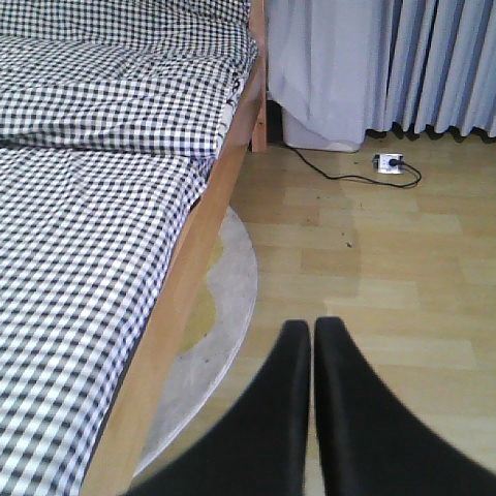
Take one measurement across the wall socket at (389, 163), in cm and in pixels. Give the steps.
Real size ≈ 10.7 cm
Edge pixels: (373, 163), (399, 163)
Apparent size = 399 - 373 = 26 px
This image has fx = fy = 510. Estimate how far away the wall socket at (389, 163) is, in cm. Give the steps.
Depth = focal length * real size / apparent size = 510 * 10.7 / 26 = 209.9 cm
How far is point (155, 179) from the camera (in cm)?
99.7
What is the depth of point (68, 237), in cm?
82.5
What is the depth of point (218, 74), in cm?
128.9
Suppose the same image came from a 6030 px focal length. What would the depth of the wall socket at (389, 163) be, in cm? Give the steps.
Depth = focal length * real size / apparent size = 6030 * 10.7 / 26 = 2481.6 cm
